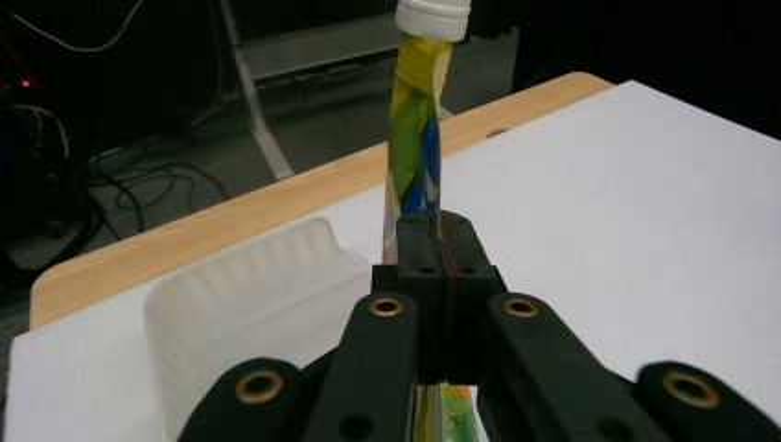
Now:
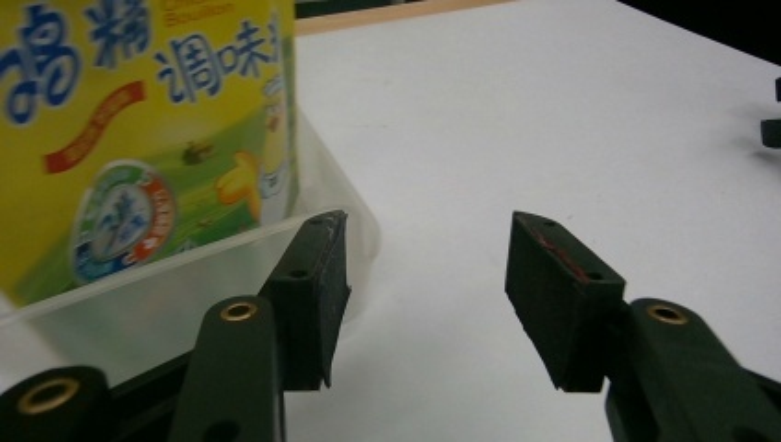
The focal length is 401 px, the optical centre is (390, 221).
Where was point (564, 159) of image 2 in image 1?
[663, 330]
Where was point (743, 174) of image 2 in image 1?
out of view
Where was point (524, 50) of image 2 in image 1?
[588, 177]
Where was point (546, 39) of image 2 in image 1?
[605, 158]
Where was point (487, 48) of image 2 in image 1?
[552, 180]
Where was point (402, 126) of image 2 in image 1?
hidden
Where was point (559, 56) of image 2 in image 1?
[624, 180]
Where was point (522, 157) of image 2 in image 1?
[622, 333]
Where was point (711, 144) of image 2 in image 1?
out of view
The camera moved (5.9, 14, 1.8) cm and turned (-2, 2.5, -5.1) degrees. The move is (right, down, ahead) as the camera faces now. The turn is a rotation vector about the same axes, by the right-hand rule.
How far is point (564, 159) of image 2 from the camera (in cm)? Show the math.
Match in image 1: (663, 330)
Lens distortion: small
With the camera's turn undone = (663, 330) rotated by (2, -2.5, 5.1) degrees = (626, 334)
Disparity in y = 334 - 159 = 175 px
Pixels from centre = 334 - 221 = 113 px
Depth = (focal length * move down - pixels from centre * move ahead) / disparity = (401 * 14 - 113 * 1.8) / 175 = (5614 - 203.4) / 175 = 5410.6 / 175 = 30.9 cm
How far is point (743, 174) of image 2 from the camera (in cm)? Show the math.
Match in image 1: out of view, so can't triangulate
Depth ~ 30.7 cm
